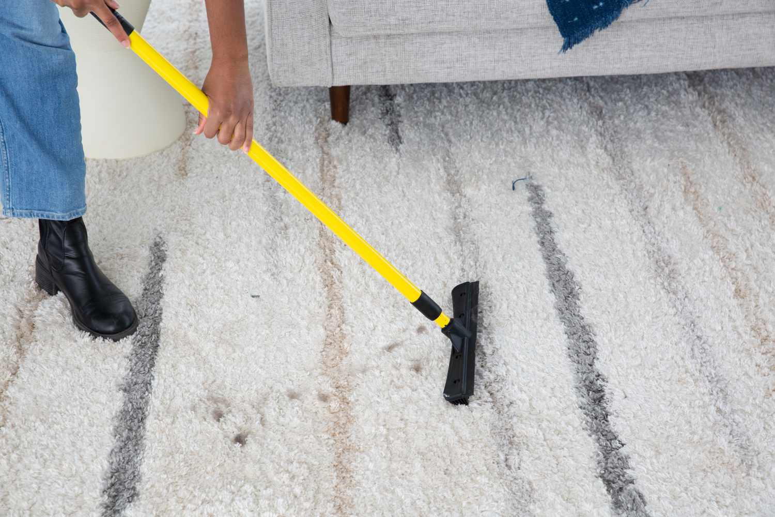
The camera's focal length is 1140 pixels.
**Question:** How much jaw opening does the yellow broom handle @ <283, 178> require?
**Answer:** 0.1 ft

**Question:** How long is the black leather boot @ <81, 280> in reality?
**Answer:** 1.0 ft

**Question:** what depth is the black leather boot @ <81, 280> at
**Answer:** 8.3 ft

